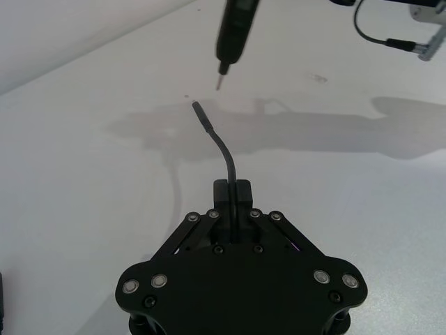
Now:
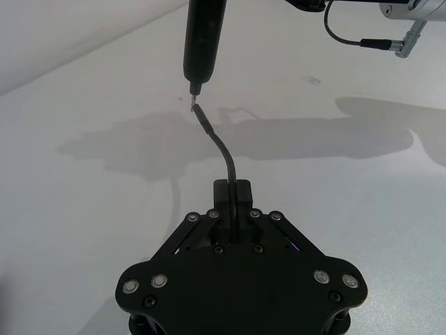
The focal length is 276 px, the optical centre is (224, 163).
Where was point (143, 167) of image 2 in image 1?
[148, 164]
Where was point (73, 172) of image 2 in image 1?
[78, 169]
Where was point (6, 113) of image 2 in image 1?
[12, 109]
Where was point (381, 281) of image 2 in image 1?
[388, 282]
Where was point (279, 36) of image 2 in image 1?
[285, 33]
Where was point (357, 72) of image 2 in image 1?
[364, 70]
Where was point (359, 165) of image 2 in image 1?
[366, 165]
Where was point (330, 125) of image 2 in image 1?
[336, 123]
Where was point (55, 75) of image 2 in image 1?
[60, 71]
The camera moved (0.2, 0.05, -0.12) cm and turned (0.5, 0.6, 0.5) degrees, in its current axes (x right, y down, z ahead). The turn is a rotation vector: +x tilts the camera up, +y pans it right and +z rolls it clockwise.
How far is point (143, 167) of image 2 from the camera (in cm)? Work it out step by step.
In image 1: (148, 164)
Lens distortion: small
With the camera's turn undone = (148, 164) rotated by (-0.5, -0.6, -0.5) degrees = (145, 167)
Parallax in x = 145 - 143 = 2 px, too small to triangulate
Depth ~ 24.4 cm
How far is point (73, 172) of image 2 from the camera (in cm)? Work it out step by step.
In image 1: (78, 169)
Lens distortion: small
With the camera's turn undone = (78, 169) rotated by (-0.5, -0.6, -0.5) degrees = (74, 173)
Parallax in x = 74 - 73 = 1 px, too small to triangulate
Depth ~ 23.4 cm
